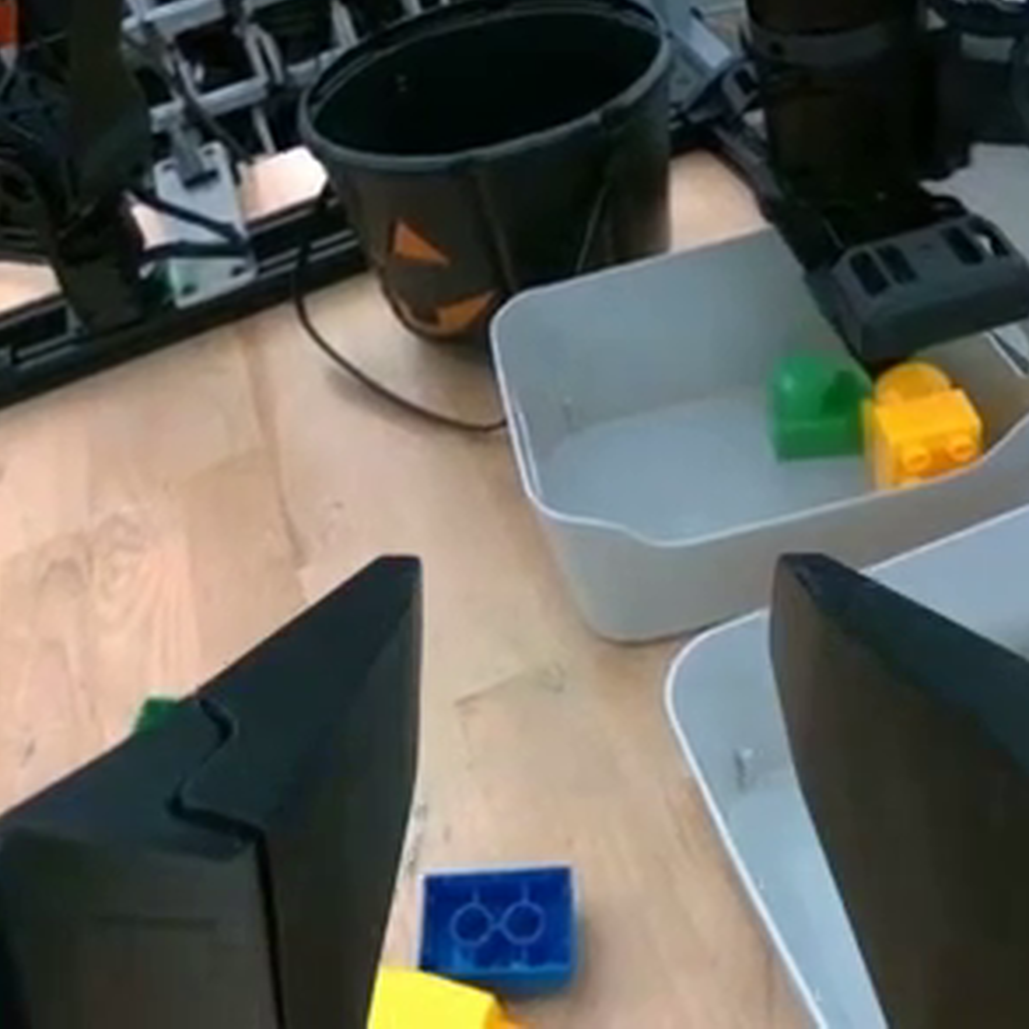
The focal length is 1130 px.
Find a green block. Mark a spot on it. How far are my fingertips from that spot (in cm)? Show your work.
Where the fingertips would meet: at (594, 598), depth: about 10.9 cm
Green block: at (817, 386), depth: about 46.3 cm
Forward = object depth - fingertip depth = 46.3 - 10.9 = 35.4 cm
Right of the fingertips: about 12.6 cm
Down from the fingertips: about -2.6 cm
Total distance = sqrt(forward^2 + right^2 + down^2) = sqrt(35.4^2 + 12.6^2 + (-2.6)^2) = 37.7 cm
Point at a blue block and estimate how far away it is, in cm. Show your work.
Location: (498, 946)
Edges: (421, 932), (575, 932)
Span in the image = 575 - 421 = 154 px
Physical span: about 4.8 cm
Depth = focal length * physical span / span in the image = 1130 * 4.8 / 154 = 35.2 cm
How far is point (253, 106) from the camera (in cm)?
222.6
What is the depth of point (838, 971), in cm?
33.0
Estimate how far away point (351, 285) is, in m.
0.66
